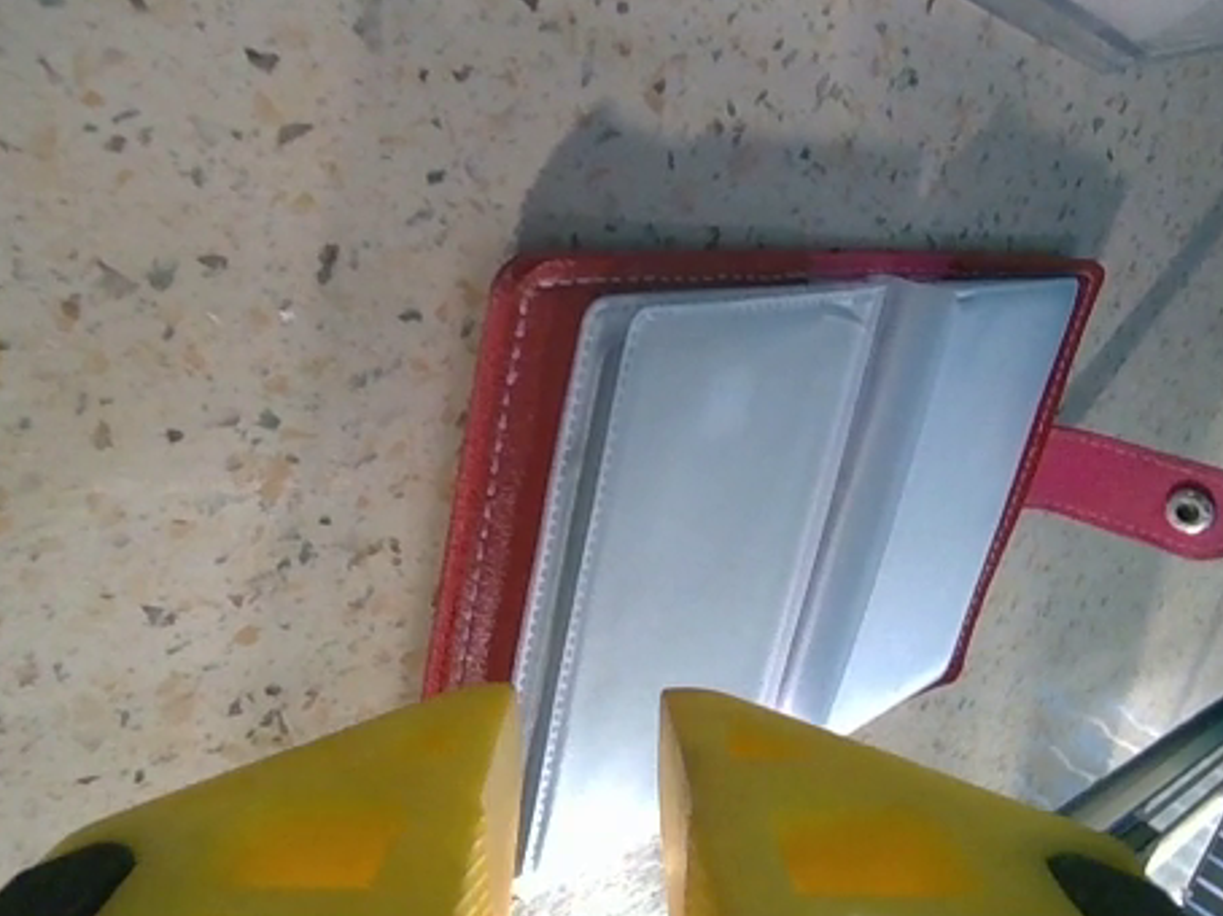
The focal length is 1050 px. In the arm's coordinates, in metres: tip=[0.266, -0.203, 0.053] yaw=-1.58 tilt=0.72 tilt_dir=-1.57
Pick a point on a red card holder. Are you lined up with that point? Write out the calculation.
Red card holder: pixel (1146, 494)
Going straight down, the gripper lands at: (343, 523)
Error right in the image ≈ 0.182 m
Error up in the image ≈ -0.063 m, ignoring height (the point only appears above the landing spot because of the viewpoint)
Image right, in the arm's axes = (cos(yaw), sin(yaw)) = (cos(-1.58), sin(-1.58)) = (-0.009, -1.000)
Image up, in the arm's axes = (-sin(yaw), cos(yaw)) = (1.000, -0.009)
Move = error right × image right + error up × image up = 0.182 × (-0.009, -1.000) + (-0.063) × (1.000, -0.009) = (-0.065, -0.181) m
Goal = tip + move = (0.266, -0.203) + (-0.065, -0.181) = (0.201, -0.384) m
Distance to move = √((-0.065)² + (-0.181)²) = 0.192 m
Lined up (within 0.02 m)? 0.192 ≥ 0.02, so no
